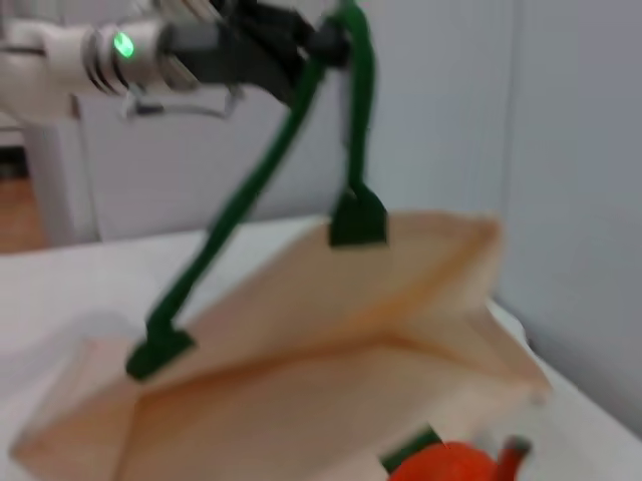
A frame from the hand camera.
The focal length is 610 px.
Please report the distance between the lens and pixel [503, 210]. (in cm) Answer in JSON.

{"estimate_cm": 66.9}

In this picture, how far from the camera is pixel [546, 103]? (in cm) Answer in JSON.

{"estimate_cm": 58.1}

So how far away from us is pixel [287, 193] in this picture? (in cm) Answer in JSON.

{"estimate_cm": 97.1}

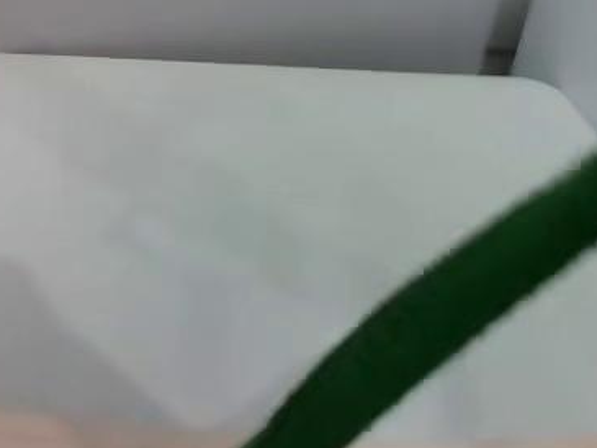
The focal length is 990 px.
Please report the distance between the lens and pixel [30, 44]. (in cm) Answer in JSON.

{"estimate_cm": 67.1}

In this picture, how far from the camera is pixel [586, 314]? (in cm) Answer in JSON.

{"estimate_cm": 49.0}

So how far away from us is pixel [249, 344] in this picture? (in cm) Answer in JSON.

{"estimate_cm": 44.1}

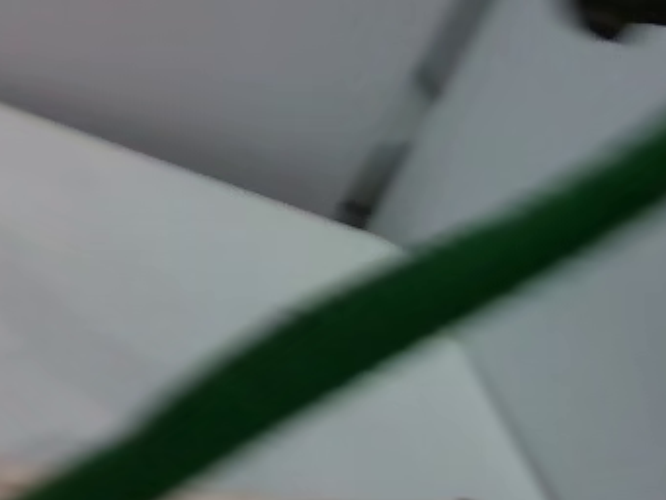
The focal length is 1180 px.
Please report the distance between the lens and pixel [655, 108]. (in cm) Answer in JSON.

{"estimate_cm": 56.4}

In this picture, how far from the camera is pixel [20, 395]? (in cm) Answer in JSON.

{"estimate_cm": 42.9}

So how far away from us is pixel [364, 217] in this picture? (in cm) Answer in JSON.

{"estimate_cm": 77.4}

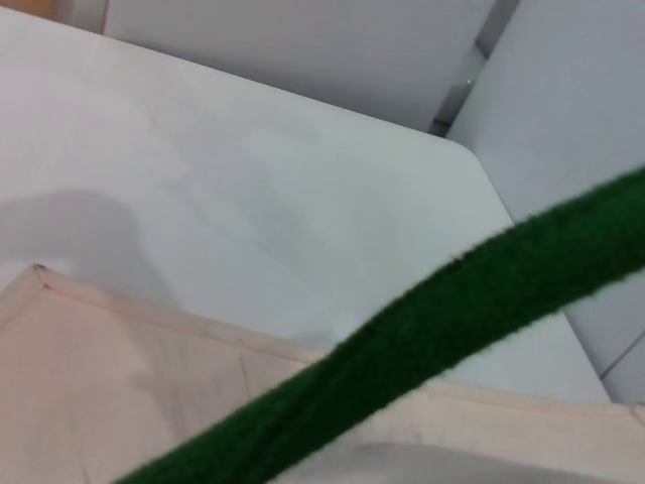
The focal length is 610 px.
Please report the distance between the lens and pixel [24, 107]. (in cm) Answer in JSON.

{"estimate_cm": 43.9}

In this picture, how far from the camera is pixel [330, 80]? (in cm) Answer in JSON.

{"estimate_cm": 66.2}

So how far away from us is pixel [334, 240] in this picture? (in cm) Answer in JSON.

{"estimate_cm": 45.2}

